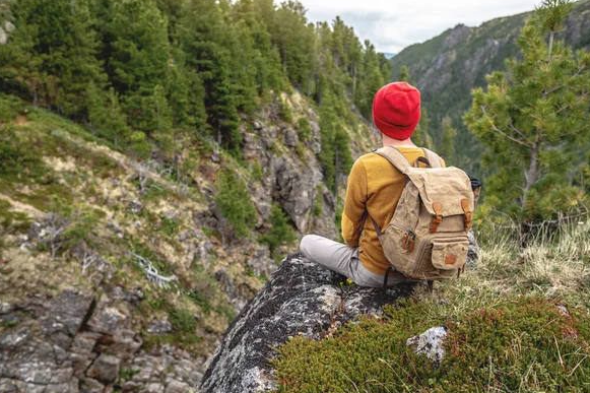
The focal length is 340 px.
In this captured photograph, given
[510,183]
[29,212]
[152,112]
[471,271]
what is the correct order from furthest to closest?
1. [152,112]
2. [29,212]
3. [510,183]
4. [471,271]

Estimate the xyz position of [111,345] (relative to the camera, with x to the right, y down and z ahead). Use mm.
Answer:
(-7325, 5951, 13500)

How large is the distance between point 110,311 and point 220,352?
38.2ft

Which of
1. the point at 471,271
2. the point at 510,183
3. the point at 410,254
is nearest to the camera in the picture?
the point at 410,254

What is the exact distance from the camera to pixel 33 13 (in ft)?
62.1

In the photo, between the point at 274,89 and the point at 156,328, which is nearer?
the point at 156,328

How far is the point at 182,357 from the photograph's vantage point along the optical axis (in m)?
15.1

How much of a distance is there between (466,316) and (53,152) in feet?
64.0

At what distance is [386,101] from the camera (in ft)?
10.6

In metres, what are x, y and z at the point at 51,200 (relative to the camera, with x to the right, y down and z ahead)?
(-10.52, 0.17, 14.67)

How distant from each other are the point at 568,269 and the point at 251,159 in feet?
94.7

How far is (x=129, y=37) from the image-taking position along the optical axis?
72.7 ft

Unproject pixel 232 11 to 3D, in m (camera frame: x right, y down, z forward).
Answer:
(-8.26, -24.32, 44.54)

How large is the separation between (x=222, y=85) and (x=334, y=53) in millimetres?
48682

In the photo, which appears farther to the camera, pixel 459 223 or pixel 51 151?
pixel 51 151

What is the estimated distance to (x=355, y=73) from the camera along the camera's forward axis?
72.3m

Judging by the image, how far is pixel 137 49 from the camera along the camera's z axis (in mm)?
22422

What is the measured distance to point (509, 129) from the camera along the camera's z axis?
838cm

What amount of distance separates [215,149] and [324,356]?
25867 millimetres

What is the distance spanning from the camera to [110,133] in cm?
2007

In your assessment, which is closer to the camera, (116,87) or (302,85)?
(116,87)

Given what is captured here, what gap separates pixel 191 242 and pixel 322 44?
5910cm

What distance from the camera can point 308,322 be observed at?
11.8 ft
